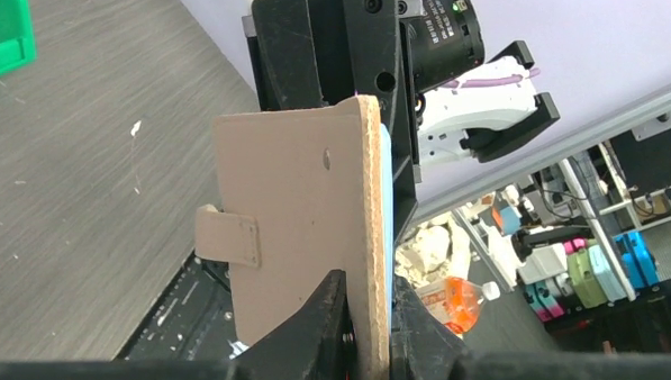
Question: Tell me the distance from the viewpoint to the spot at pixel [622, 38]. (in cm)
Answer: 71.8cm or so.

Question: Q: distance between the spot at pixel [550, 325] and the spot at pixel [324, 362]? (in cm)
Answer: Straight line: 515.2cm.

Question: From the camera's viewpoint, is the spot at pixel [260, 37] closer in than the spot at pixel [550, 325]? (Y/N)
Answer: Y.

Question: Please tell me the depth of the spot at pixel [134, 283] as seen from the camera. (in cm)
Answer: Roughly 53.3cm.

Question: How far back from the lens is the spot at pixel [15, 129]? (in cm)
Answer: Somewhere near 50.8cm.

Question: The spot at pixel [324, 362] — depth? (in cm)
Answer: About 8.0cm.

Question: At what distance from the camera does the spot at pixel [155, 33] appear? (in cm)
Answer: 74.4cm from the camera.

